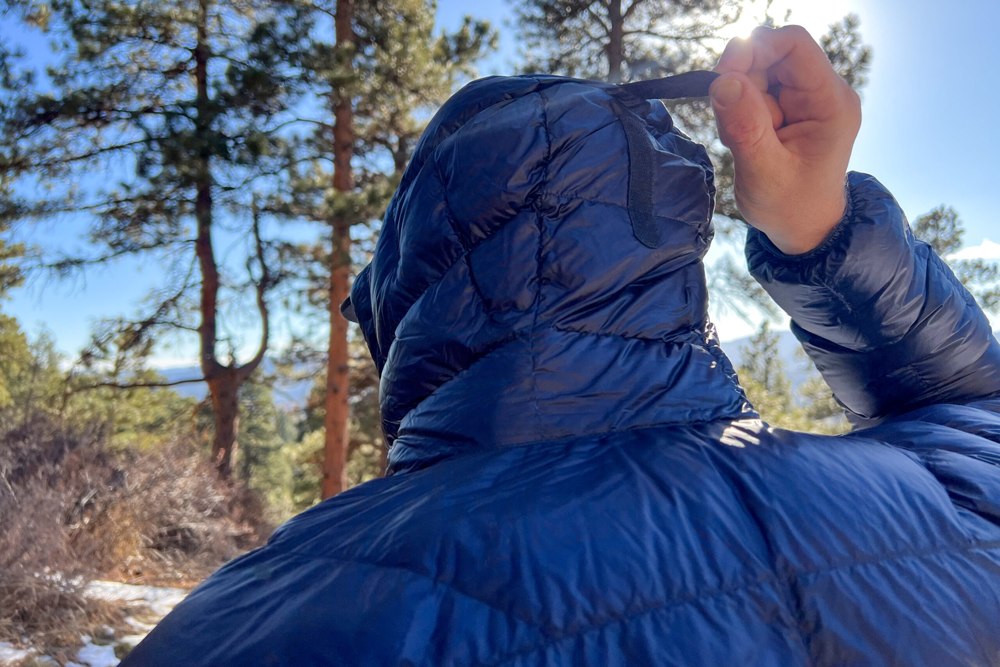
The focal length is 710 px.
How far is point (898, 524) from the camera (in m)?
0.39
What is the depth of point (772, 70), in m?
0.55
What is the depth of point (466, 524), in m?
0.37
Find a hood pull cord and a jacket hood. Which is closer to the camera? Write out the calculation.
Hood pull cord: pixel (672, 86), depth ≈ 53.2 cm
Jacket hood: pixel (543, 273), depth ≈ 47.6 cm
Compare the depths: 47.6 < 53.2
Closer to the camera: jacket hood
